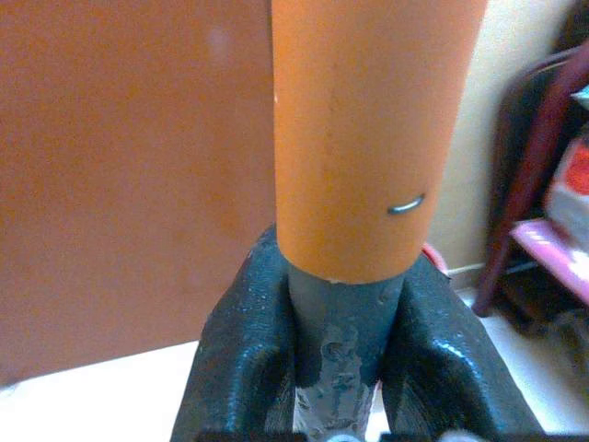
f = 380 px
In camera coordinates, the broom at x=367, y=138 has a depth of 0.054 metres.
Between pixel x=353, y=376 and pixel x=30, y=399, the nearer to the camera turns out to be pixel x=353, y=376.
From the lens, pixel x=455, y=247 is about 0.975 metres away.
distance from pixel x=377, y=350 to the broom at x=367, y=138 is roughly 0.039 metres
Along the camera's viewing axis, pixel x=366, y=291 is 0.060 metres out.
